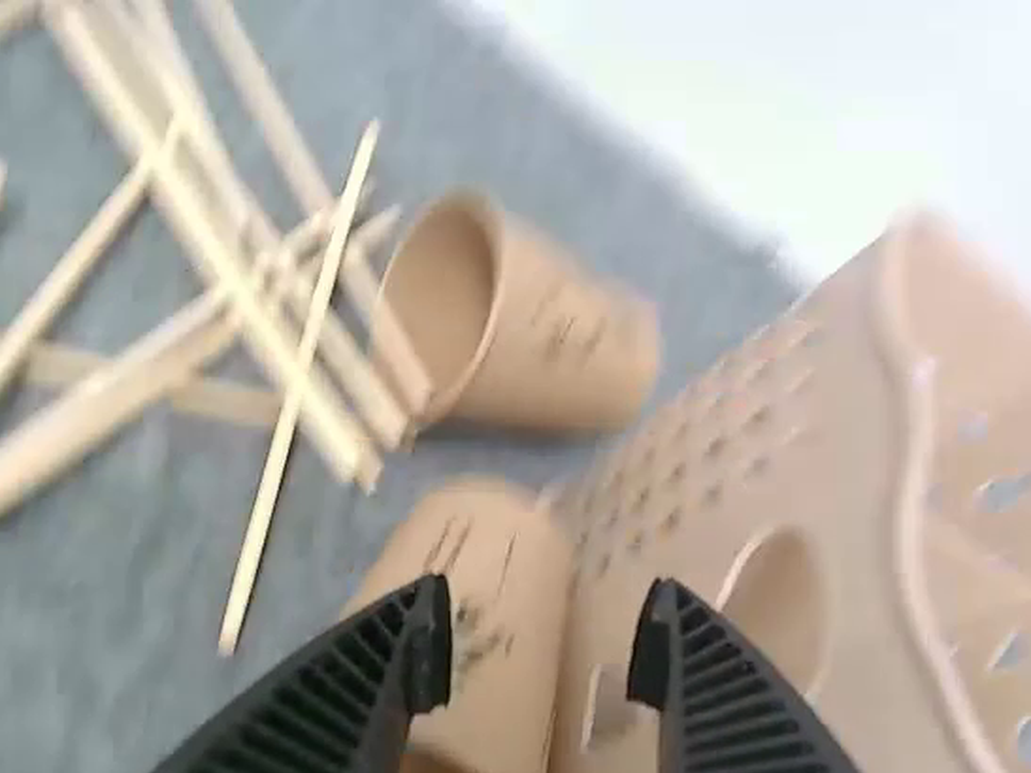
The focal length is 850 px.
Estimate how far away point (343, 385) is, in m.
0.29
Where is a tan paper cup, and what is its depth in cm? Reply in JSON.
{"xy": [536, 347], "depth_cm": 28.0}
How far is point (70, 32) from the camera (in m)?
0.30
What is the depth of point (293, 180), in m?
0.32
